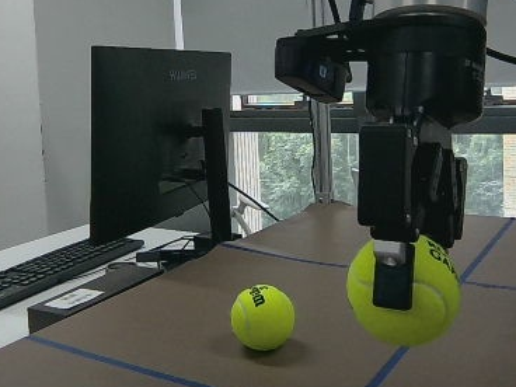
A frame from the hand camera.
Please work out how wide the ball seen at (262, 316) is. 6.7 centimeters.
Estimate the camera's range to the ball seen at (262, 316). 67.3 centimeters.
